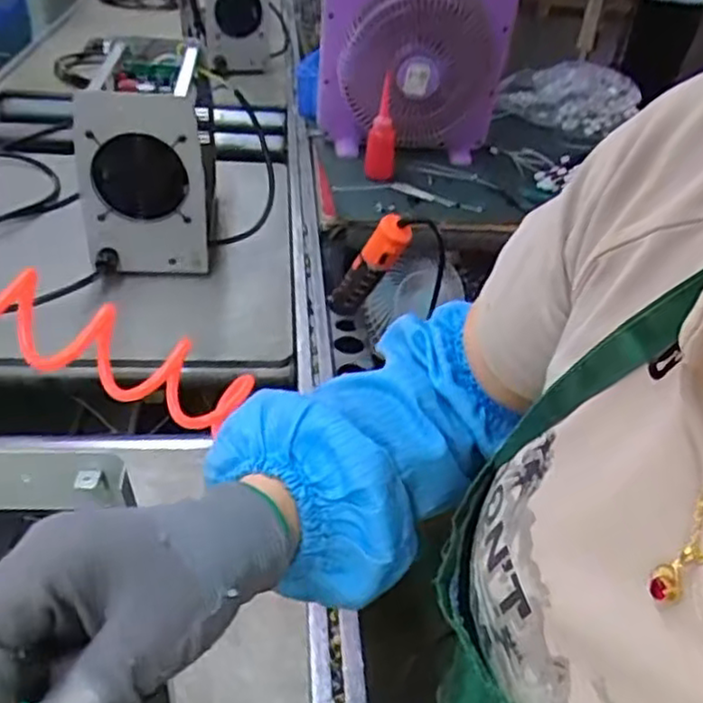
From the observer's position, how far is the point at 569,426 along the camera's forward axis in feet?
0.852

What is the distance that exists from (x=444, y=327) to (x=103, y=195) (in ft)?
2.062

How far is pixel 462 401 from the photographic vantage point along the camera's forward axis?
1.198 feet

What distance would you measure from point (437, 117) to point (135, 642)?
3.582 ft

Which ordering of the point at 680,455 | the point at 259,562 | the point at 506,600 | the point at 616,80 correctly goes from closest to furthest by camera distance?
the point at 680,455 < the point at 506,600 < the point at 259,562 < the point at 616,80

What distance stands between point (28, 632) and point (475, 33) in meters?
1.138

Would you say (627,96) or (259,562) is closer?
(259,562)

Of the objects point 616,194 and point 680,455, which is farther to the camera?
point 616,194

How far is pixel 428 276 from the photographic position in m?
1.216

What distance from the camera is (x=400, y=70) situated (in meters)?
1.135

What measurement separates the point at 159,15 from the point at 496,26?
1.462 meters

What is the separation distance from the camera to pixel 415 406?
0.363 metres

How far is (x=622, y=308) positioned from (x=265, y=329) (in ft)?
2.107

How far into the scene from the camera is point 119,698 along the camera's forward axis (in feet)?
0.774

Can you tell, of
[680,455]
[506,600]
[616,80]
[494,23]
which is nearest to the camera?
[680,455]

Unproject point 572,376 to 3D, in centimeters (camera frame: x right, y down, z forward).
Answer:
(8.1, 0.9, 26.1)

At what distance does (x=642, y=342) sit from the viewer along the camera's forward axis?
0.238 m

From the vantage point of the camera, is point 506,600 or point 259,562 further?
point 259,562

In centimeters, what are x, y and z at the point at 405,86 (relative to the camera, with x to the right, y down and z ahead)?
(8.5, -41.9, 112.5)

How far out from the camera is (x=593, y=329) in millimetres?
266

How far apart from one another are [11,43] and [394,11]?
1.205 m

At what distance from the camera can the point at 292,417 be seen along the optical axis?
0.322 metres

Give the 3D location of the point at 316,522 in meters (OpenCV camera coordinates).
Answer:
(-0.016, 0.077, 0.319)
